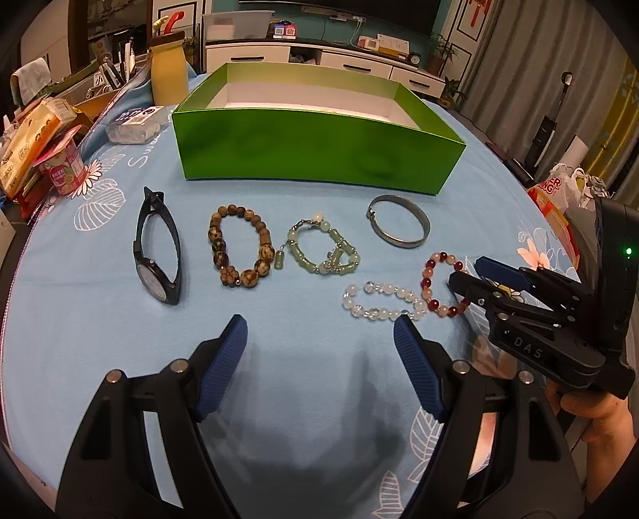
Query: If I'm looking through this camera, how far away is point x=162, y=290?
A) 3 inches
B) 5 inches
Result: B
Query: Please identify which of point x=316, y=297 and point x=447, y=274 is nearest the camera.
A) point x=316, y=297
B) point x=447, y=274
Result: A
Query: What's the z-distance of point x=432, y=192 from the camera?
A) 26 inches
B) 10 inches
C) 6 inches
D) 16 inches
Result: B
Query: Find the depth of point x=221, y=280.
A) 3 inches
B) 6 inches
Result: B
